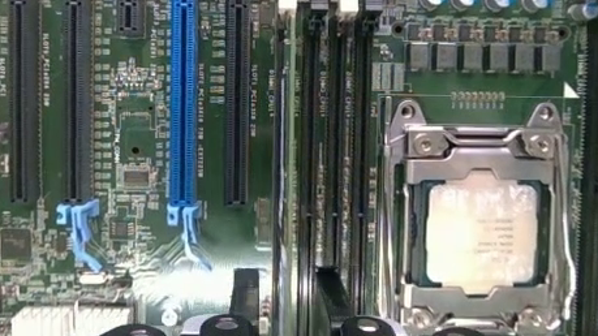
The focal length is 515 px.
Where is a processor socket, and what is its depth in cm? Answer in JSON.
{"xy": [481, 235], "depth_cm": 20.1}
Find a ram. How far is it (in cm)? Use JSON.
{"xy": [284, 196], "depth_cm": 20.2}
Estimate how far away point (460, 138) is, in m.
0.202
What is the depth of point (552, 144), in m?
0.202
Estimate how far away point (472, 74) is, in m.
0.205
